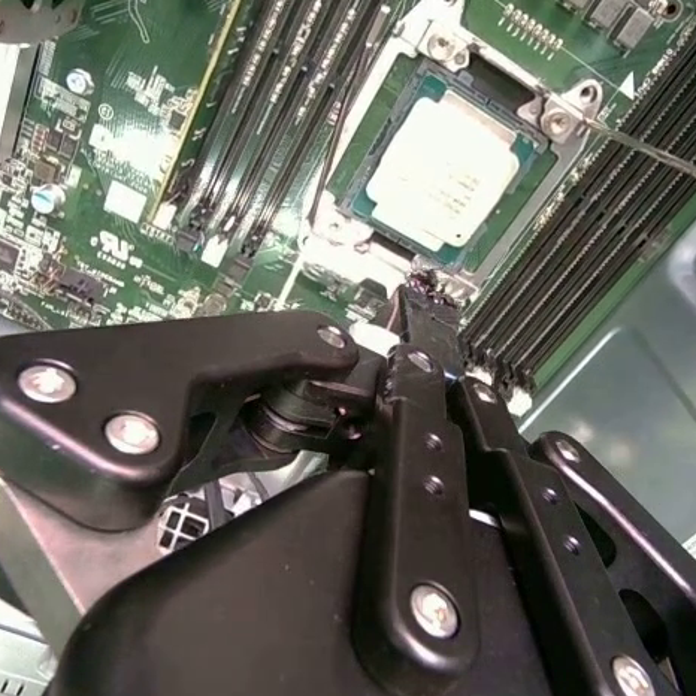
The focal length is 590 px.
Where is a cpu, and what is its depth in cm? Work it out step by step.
Location: (453, 163)
Edges: (403, 235), (484, 113)
Size in pixels = sqrt((484 - 403)^2 + (235 - 113)^2) = 146 px
True size ≈ 4.9 cm
Depth = focal length * true size / size in pixels = 590 * 4.9 / 146 = 19.8 cm
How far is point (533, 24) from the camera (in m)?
0.185
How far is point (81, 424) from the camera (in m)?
0.067
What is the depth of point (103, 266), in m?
0.233
